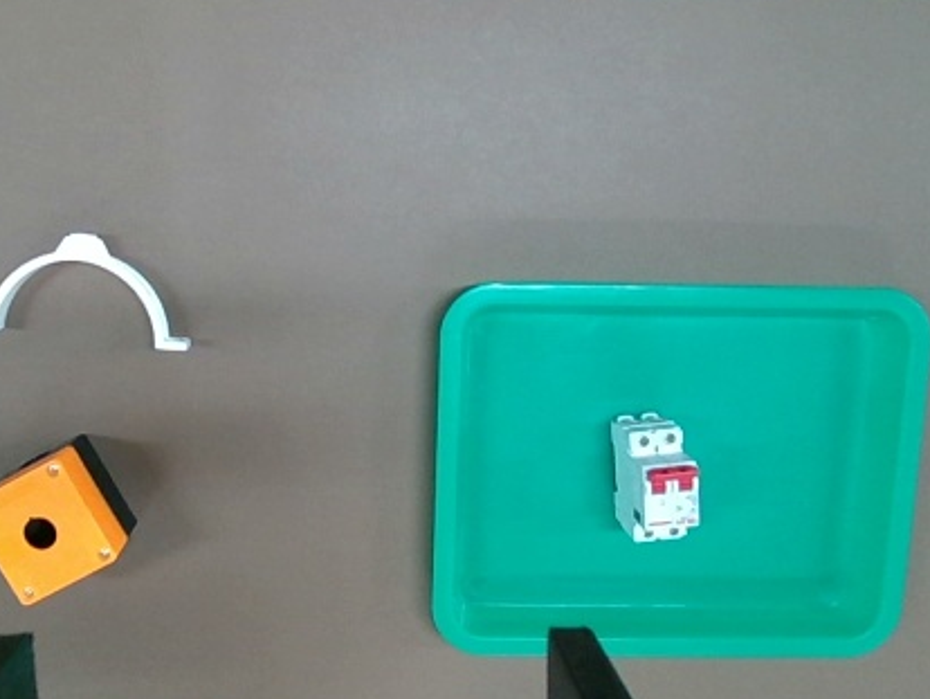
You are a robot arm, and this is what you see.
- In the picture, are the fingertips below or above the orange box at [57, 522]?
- Below.
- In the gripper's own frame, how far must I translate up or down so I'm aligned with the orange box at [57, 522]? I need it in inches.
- Down 4.3 inches.
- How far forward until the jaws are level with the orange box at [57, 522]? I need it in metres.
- 0.385 metres.
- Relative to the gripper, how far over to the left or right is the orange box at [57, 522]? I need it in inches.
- Left 6.8 inches.
